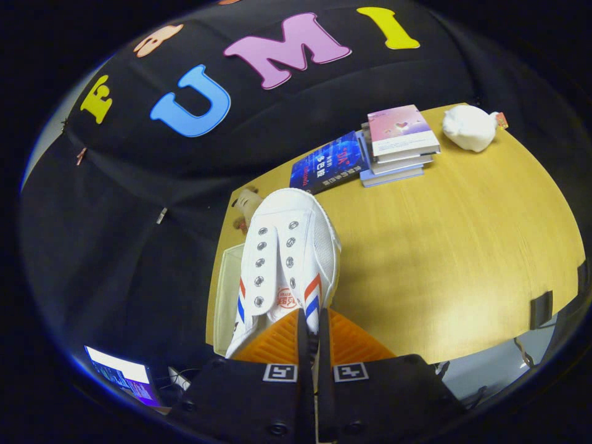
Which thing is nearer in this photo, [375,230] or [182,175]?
[375,230]

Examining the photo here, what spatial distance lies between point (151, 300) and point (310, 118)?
119.4 cm

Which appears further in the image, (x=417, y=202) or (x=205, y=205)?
(x=205, y=205)

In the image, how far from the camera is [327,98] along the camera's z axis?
0.63 meters

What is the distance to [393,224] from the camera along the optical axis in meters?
0.42

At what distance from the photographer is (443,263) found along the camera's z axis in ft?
1.00

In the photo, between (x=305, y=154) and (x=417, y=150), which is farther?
(x=305, y=154)

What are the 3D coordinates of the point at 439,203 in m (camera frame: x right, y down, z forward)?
(0.320, -0.051, 0.372)

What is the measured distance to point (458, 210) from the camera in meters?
0.33

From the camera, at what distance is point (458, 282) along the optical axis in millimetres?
268

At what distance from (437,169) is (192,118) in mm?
911

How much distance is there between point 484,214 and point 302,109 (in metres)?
0.72

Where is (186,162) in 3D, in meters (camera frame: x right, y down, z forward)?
(-0.557, -0.345, 0.876)

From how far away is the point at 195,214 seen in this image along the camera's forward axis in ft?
3.63

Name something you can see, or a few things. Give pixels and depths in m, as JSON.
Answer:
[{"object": "white shoe", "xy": [289, 256], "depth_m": 0.146}, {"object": "dark blue book", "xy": [327, 163], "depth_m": 0.579}, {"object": "pale rectangular container", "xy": [227, 296], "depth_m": 0.396}, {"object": "yellow wooden table", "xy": [457, 259], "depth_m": 0.290}, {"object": "white stuffed toy", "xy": [468, 126], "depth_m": 0.298}, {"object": "small plush toy", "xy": [243, 206], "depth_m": 0.725}]

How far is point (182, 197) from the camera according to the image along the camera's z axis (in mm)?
1024

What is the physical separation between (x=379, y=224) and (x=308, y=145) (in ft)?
1.89

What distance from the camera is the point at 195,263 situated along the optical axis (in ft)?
3.30
